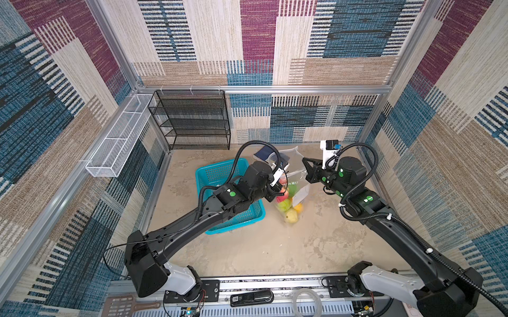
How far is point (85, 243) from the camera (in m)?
0.668
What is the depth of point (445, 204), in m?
0.703
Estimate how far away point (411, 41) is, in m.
0.802
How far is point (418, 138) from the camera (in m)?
0.814
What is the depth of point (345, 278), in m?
0.765
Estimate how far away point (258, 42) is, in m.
0.809
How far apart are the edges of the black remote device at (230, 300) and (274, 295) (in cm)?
15.5
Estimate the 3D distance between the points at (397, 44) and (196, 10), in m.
0.809
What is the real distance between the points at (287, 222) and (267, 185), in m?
0.310
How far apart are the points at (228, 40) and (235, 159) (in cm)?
52.6
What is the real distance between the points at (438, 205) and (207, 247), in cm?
90.9
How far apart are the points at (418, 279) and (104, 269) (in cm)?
100.6
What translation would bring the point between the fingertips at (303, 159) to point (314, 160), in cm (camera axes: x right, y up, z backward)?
2.1, -0.6, 6.9
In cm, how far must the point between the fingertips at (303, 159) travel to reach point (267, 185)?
18.6
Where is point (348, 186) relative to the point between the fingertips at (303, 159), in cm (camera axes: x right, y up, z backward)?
8.1, -7.9, 17.8
